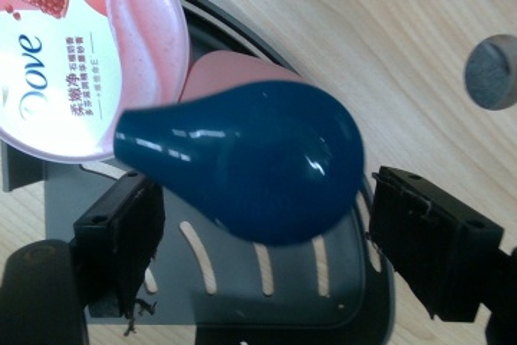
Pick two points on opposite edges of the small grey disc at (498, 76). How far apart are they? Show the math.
Real size: about 5.0 cm
Edge pixels: (498, 35), (498, 109)
Apparent size = 109 - 35 = 74 px
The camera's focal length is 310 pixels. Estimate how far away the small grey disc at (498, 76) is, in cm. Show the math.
Depth = focal length * real size / apparent size = 310 * 5.0 / 74 = 20.9 cm
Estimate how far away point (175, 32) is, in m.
0.13
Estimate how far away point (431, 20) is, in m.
0.20
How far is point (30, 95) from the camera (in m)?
0.13
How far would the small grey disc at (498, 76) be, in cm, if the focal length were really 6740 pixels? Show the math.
Depth = focal length * real size / apparent size = 6740 * 5.0 / 74 = 455.4 cm
